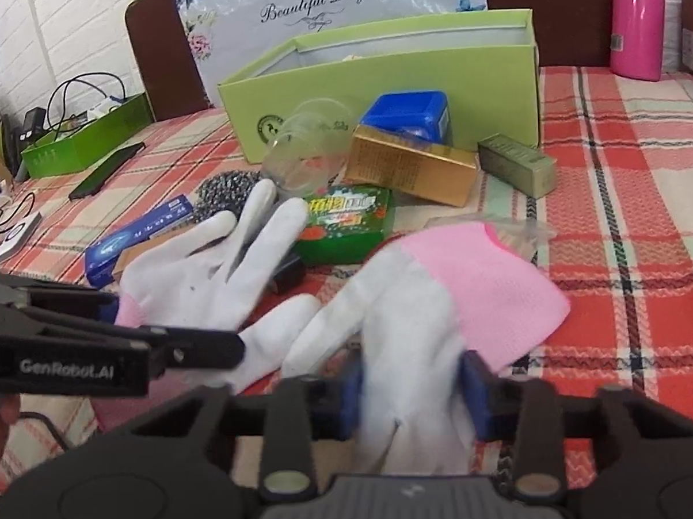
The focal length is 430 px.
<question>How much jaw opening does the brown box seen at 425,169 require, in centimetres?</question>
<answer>~3.4 cm</answer>
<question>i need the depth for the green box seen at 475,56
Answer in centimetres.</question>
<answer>~28.0 cm</answer>
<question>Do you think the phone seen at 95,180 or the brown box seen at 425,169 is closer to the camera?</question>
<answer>the brown box</answer>
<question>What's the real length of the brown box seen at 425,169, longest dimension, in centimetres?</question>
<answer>~8.1 cm</answer>
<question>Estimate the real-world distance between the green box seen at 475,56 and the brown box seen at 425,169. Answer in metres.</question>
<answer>~0.097 m</answer>
